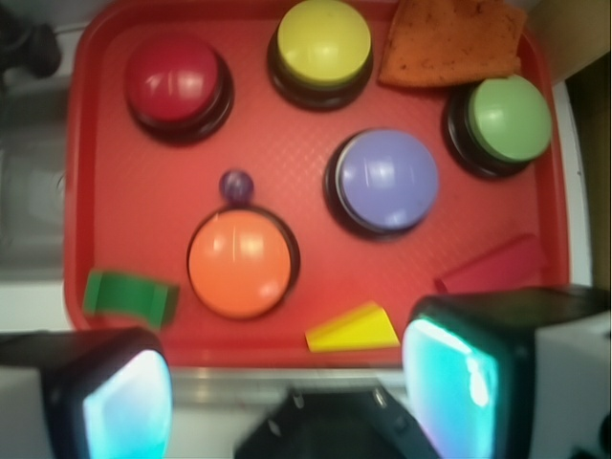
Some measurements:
From the camera, how far is the spot at (39,208), in m? A rough figure will do.

0.25 m

Distance of the spot at (379,14) from the lens, in m? A rough figure will do.

0.26 m

If you stretched a string from the spot at (135,287) straight to the spot at (406,246), how long would it be, in m? A rough figure will do.

0.21 m

Report the depth value at the spot at (406,246). In m, please. A rough figure will do.

0.25 m

Find the depth of the spot at (457,53). In m, please. A rough figure will do.

0.25 m

